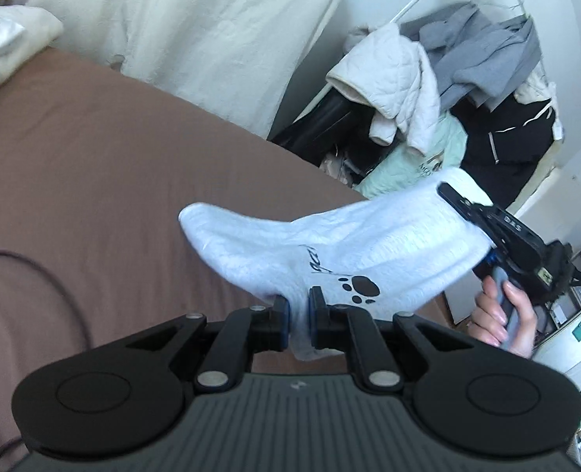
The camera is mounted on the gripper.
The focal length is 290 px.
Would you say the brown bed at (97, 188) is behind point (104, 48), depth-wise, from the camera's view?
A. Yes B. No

B

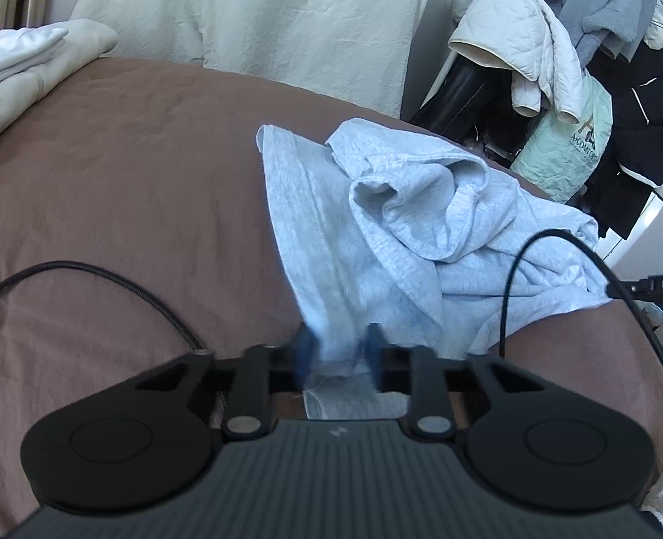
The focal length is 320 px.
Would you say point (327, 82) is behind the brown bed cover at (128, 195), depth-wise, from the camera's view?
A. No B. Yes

B

